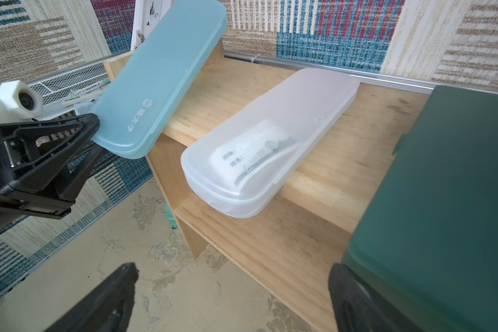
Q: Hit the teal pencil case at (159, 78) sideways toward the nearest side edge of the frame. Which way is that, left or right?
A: left
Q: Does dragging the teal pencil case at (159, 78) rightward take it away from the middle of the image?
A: no
